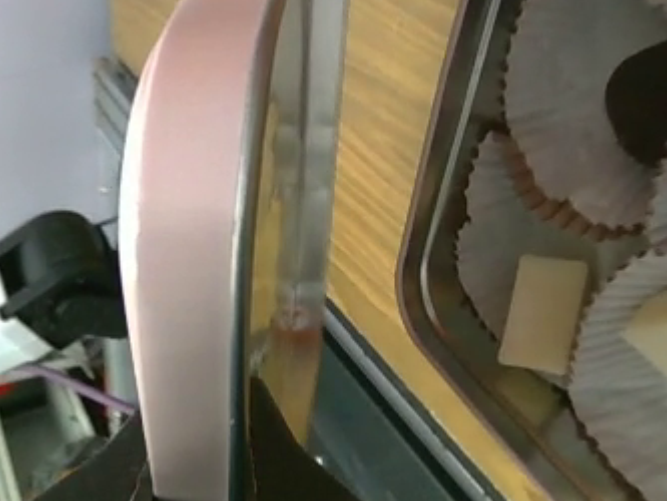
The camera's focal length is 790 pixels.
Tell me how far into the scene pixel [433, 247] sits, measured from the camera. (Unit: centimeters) 32.7 cm
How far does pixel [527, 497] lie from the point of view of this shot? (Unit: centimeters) 33.4 cm
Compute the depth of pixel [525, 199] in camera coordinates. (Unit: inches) 11.7 in
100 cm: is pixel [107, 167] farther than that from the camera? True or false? false
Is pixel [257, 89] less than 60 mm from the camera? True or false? false
